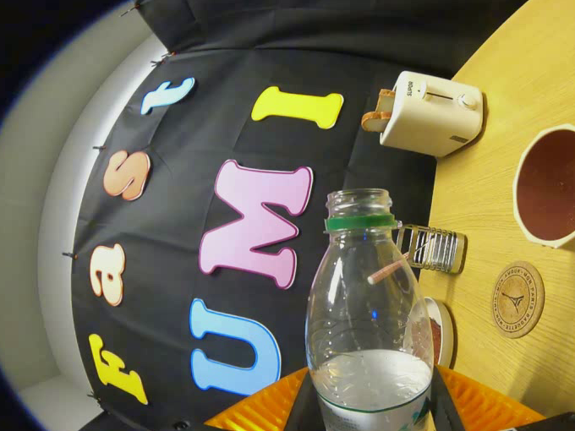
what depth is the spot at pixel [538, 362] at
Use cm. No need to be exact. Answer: 14 centimetres
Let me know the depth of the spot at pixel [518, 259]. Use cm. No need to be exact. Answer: 23 centimetres
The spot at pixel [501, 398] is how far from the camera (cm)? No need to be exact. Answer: 6 centimetres
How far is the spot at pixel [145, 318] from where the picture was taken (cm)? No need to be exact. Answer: 77 centimetres
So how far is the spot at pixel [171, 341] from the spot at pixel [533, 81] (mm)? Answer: 1100 millimetres
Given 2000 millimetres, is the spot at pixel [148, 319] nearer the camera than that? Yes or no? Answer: yes
